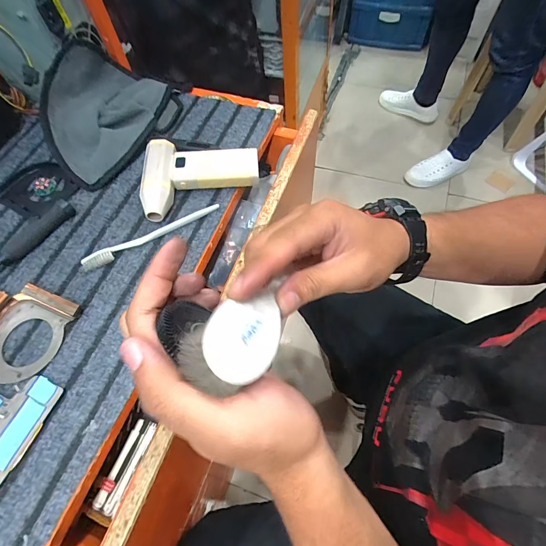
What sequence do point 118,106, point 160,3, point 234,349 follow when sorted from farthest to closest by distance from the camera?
point 160,3 > point 118,106 > point 234,349

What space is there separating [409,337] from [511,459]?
278 mm

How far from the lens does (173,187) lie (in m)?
0.396

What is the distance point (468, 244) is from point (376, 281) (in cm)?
11.4

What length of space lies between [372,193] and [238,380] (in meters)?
1.351

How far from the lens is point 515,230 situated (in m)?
0.305

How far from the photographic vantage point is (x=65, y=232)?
1.296ft

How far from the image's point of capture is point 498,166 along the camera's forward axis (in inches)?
54.73

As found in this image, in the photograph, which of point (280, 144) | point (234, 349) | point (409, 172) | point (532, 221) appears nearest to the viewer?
point (234, 349)

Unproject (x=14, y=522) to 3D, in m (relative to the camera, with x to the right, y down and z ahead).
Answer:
(-0.206, 0.199, 0.264)

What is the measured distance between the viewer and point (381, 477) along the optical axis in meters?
0.340

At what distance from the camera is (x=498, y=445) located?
9.47 inches

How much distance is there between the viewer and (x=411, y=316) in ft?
1.732

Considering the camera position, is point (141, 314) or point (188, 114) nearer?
point (141, 314)

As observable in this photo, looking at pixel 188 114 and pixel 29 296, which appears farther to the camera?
pixel 188 114

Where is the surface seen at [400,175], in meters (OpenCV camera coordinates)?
(0.536, -0.409, 1.393)

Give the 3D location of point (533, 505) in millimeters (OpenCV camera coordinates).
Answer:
(153, 137, 195)

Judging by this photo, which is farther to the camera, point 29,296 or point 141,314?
point 29,296

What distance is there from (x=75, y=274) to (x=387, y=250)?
1.084 ft

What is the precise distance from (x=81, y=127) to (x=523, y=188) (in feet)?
5.348

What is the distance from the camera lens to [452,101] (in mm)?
1603

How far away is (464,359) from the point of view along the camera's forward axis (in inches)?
12.29

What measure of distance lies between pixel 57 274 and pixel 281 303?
29.9 centimetres
